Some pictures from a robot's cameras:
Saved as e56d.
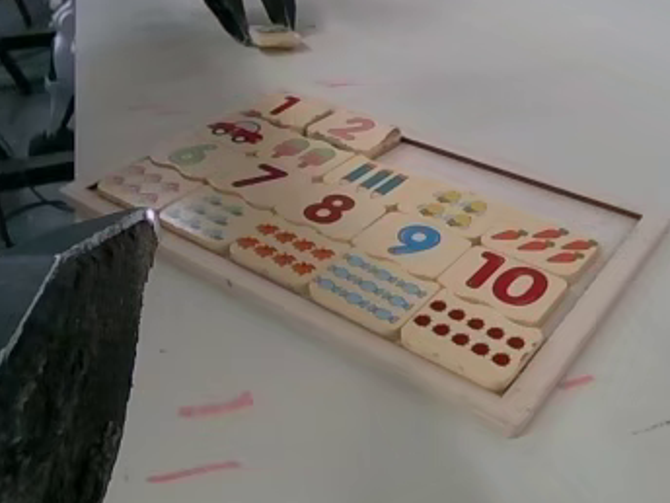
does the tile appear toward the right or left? right
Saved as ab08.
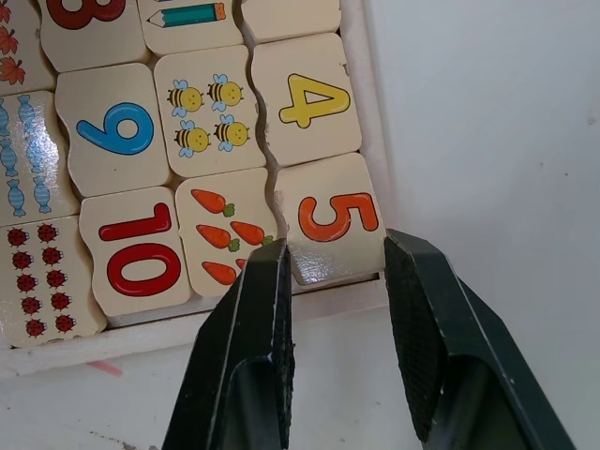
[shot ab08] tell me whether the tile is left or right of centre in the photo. left
